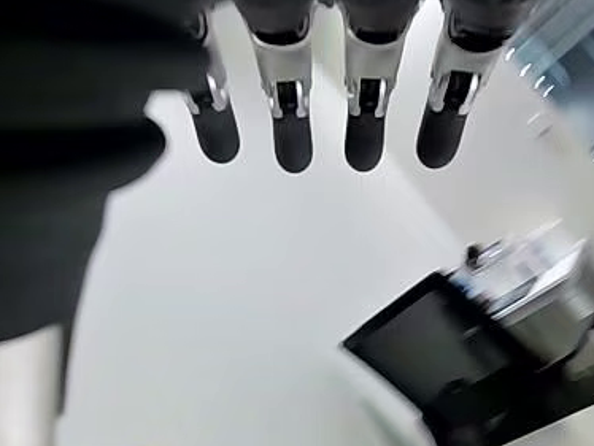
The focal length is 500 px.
**How long would a straight line from the spot at 216,297 to the spot at 231,424 be (m)?**
approx. 0.28 m

**Which lies at the greater depth: the spot at 281,311 or the spot at 202,329?**
the spot at 281,311

**Need depth of the spot at 478,34 from the camera. [m]**
approx. 0.12 m

